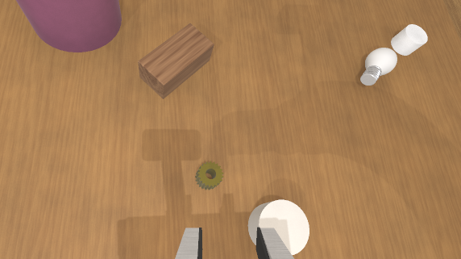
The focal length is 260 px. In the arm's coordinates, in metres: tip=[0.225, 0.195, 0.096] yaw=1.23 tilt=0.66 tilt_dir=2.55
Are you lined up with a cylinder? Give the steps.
Cylinder: at (283, 223)
Spot straight below the gripper: (198, 235)
Gap right in the picture: about 0.069 m
Gap up in the picture: about 0.010 m
Picture right, in the arm's axes = (cos(yaw), sin(yaw)) = (cos(1.23), sin(1.23)) = (0.334, 0.942)
Picture up, in the arm's axes = (-sin(yaw), cos(yaw)) = (-0.942, 0.334)
Move = gap right * picture right + gap up * picture up = 0.069 * (0.334, 0.942) + 0.010 * (-0.942, 0.334) = (0.014, 0.068) m
New position = tip + move = (0.225, 0.195) + (0.014, 0.068) = (0.239, 0.263) m
Length of the move = sqrt(0.014^2 + 0.068^2) = 0.069 m
Lined up (within 0.02 m)? 0.069 >= 0.02, so no
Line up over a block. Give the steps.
Block: at (175, 60)
Spot straight below the gripper: (198, 235)
Gap right in the picture: about -0.027 m
Gap up in the picture: about 0.160 m
Picture right, in the arm's axes = (cos(yaw), sin(yaw)) = (cos(1.23), sin(1.23)) = (0.334, 0.942)
Picture up, in the arm's axes = (-sin(yaw), cos(yaw)) = (-0.942, 0.334)
Move = gap right * picture right + gap up * picture up = -0.027 * (0.334, 0.942) + 0.160 * (-0.942, 0.334) = (-0.160, 0.028) m
New position = tip + move = (0.225, 0.195) + (-0.160, 0.028) = (0.065, 0.223) m
Length of the move = sqrt((-0.160)^2 + 0.028^2) = 0.162 m
Lined up to begin with (within 0.02 m)? 0.162 >= 0.02, so no
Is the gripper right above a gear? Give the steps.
Gear: at (213, 172)
Spot straight below the gripper: (198, 235)
Gap right in the picture: about 0.012 m
Gap up in the picture: about 0.055 m
Picture right, in the arm's axes = (cos(yaw), sin(yaw)) = (cos(1.23), sin(1.23)) = (0.334, 0.942)
Picture up, in the arm's axes = (-sin(yaw), cos(yaw)) = (-0.942, 0.334)
Move = gap right * picture right + gap up * picture up = 0.012 * (0.334, 0.942) + 0.055 * (-0.942, 0.334) = (-0.048, 0.030) m
New position = tip + move = (0.225, 0.195) + (-0.048, 0.030) = (0.177, 0.225) m
Length of the move = sqrt((-0.048)^2 + 0.030^2) = 0.057 m
Lined up (within 0.02 m)? 0.057 >= 0.02, so no
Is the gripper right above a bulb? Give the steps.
Bulb: at (378, 64)
Spot straight below the gripper: (198, 235)
Gap right in the picture: about 0.207 m
Gap up in the picture: about 0.185 m
Picture right, in the arm's axes = (cos(yaw), sin(yaw)) = (cos(1.23), sin(1.23)) = (0.334, 0.942)
Picture up, in the arm's axes = (-sin(yaw), cos(yaw)) = (-0.942, 0.334)
Move = gap right * picture right + gap up * picture up = 0.207 * (0.334, 0.942) + 0.185 * (-0.942, 0.334) = (-0.105, 0.257) m
New position = tip + move = (0.225, 0.195) + (-0.105, 0.257) = (0.120, 0.452) m
Length of the move = sqrt((-0.105)^2 + 0.257^2) = 0.278 m
Lined up (within 0.02 m)? 0.278 >= 0.02, so no
